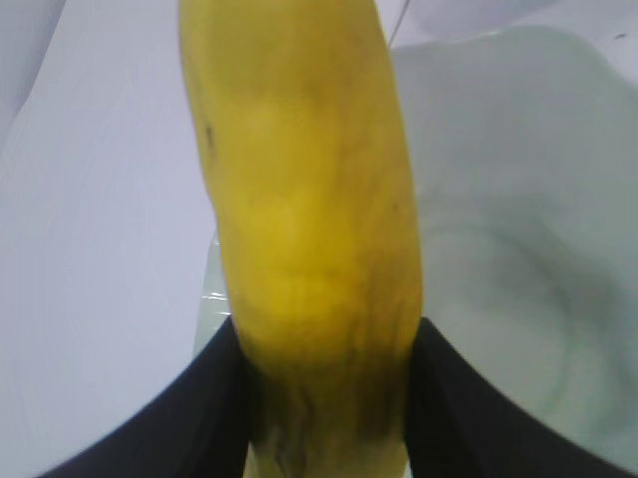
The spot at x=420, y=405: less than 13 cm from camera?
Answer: Yes.
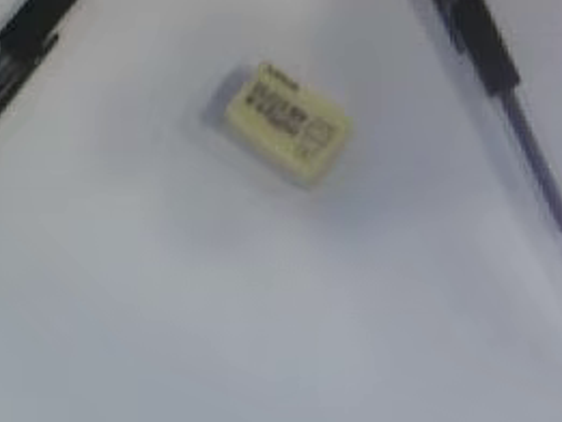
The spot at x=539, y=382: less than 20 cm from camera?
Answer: No.
